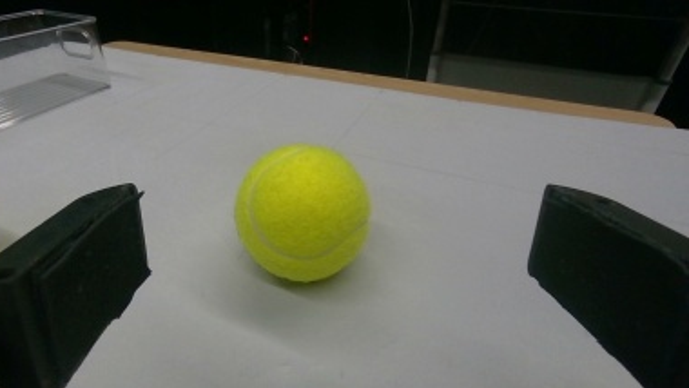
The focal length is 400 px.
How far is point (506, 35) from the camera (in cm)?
136.2
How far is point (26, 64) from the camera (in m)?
0.352
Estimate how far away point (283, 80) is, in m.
0.451
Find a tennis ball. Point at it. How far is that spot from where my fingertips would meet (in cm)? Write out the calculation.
Where the fingertips would meet: pixel (335, 209), depth ≈ 11.2 cm
Tennis ball: pixel (303, 207), depth ≈ 16.3 cm
Ahead = object depth − fingertip depth = 16.3 − 11.2 = 5.1 cm
Right of the fingertips ≈ -0.9 cm
Down from the fingertips ≈ 0.2 cm
Total distance = √(ahead² + right² + down²) = √(5.1² + (-0.9)² + 0.2²) = 5.2 cm
